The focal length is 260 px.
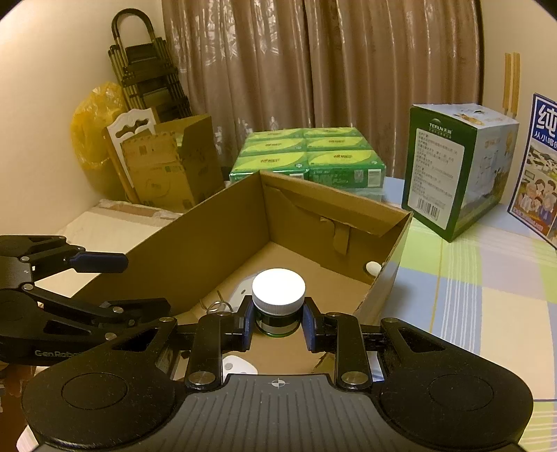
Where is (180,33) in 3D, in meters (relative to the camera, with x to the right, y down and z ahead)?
(-0.672, -1.418, 1.269)

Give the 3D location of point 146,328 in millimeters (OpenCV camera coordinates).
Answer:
(-47, 31, 81)

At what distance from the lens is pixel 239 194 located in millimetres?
337

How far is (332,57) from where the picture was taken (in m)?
1.046

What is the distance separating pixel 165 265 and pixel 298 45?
1334mm

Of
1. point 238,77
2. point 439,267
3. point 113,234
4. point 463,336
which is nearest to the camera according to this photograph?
point 463,336

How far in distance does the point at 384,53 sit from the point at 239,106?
2.989 feet

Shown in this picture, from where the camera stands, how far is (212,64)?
1.328 m

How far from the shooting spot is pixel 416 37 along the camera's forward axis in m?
0.801

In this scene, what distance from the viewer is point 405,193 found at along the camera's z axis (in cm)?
43.8

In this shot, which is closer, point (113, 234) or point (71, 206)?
point (113, 234)

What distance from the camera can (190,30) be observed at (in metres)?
1.220

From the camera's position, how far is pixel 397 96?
1043 millimetres

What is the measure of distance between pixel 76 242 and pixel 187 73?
1295mm

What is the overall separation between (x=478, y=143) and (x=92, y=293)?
50.7 cm

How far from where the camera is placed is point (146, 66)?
1273 millimetres

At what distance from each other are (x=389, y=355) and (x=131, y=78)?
1.805m

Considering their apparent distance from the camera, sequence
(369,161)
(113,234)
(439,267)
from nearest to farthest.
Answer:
1. (439,267)
2. (369,161)
3. (113,234)

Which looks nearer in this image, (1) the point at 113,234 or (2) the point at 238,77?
(1) the point at 113,234

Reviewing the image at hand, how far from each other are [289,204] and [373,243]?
0.122 metres

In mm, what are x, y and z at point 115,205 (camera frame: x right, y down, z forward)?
(-906, -193, 1240)

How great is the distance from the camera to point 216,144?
1.672 m

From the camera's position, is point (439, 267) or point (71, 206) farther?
point (71, 206)
